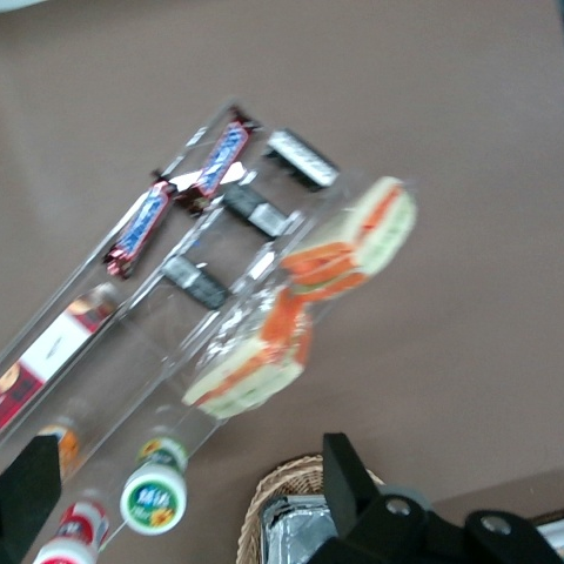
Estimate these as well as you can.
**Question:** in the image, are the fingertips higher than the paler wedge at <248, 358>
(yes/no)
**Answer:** no

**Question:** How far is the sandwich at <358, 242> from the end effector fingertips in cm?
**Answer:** roughly 25.3 cm

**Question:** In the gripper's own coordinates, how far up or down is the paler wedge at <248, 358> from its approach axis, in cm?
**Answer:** down 3.7 cm

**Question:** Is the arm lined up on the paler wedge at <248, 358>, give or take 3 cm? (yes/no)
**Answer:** no

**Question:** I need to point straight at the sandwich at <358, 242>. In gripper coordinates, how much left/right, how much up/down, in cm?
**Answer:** right 11.7 cm; up 5.8 cm

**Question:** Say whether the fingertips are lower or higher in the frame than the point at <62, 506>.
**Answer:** higher

